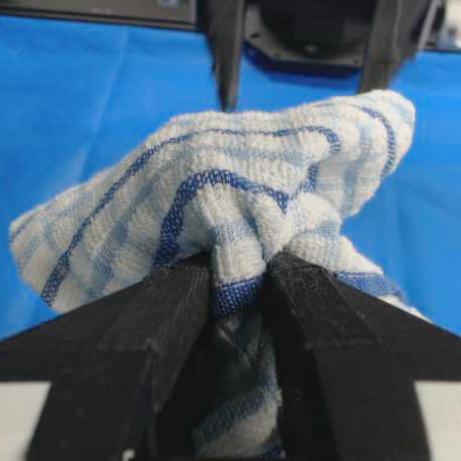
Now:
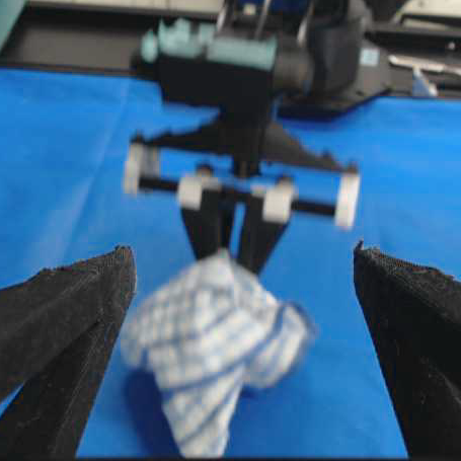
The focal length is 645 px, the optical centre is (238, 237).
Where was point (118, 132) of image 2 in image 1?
[117, 89]
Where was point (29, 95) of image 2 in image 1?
[21, 46]
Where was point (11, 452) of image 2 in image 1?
on the gripper
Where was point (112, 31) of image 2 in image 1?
out of view
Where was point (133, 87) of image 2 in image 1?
[133, 36]
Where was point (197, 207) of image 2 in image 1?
moved
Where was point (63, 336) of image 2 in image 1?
on the gripper
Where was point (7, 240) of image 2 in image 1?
out of view
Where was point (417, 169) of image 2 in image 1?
[441, 135]
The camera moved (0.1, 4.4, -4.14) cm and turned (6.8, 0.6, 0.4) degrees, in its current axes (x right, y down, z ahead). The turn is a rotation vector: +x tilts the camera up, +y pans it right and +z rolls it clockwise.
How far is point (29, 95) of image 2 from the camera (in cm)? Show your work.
Same point in image 1: (21, 46)
Lens distortion: small
Corrected for the turn = (21, 46) rotated by (-6.8, -0.6, -0.4) degrees = (18, 128)
Shift in y = 128 − 95 = 33 px
Pixels from centre = 128 − 237 = -109 px
Depth = (focal length × move down − pixels from centre × move ahead) / shift = (645 × 4.4 − (-109) × (-4.14)) / 33 = (2838 − 451.26) / 33 = 2386.74 / 33 = 72.3 cm
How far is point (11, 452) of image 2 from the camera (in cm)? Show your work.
Same point in image 1: it moves with the camera, so can't triangulate
Depth by eye ≈ 12.1 cm
